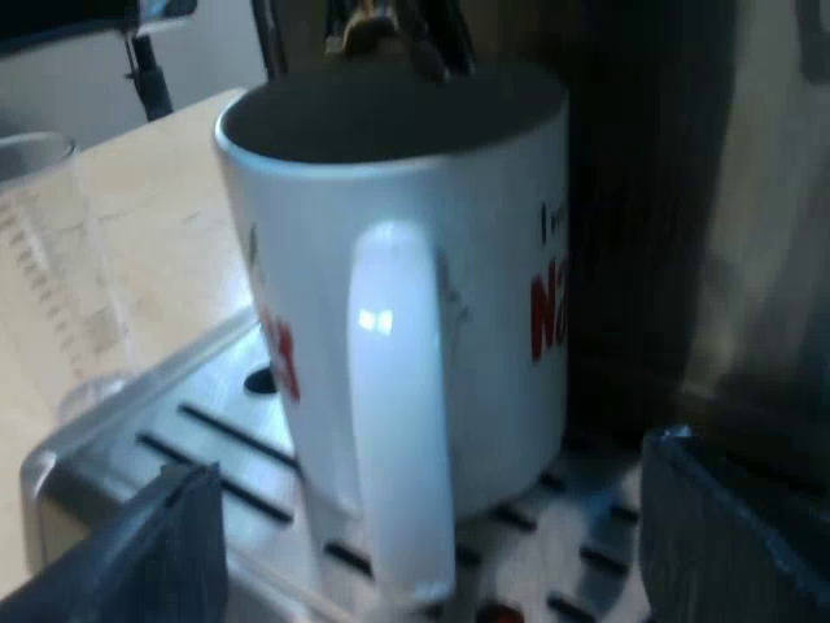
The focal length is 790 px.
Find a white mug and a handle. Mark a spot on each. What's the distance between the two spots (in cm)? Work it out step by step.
White mug: pixel (398, 204), depth ≈ 15.3 cm
Handle: pixel (396, 369), depth ≈ 13.4 cm
Difference across the image ≈ 3.1 cm
Depth difference = 15.3 − 13.4 = 1.9 cm
Distance = √(difference across the image² + depth difference²) = √(3.1² + 1.9²) = 3.6 cm
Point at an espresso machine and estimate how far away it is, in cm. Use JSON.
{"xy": [698, 168], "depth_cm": 19.0}
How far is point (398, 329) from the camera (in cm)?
13.6
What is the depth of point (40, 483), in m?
0.235
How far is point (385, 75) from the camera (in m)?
0.195
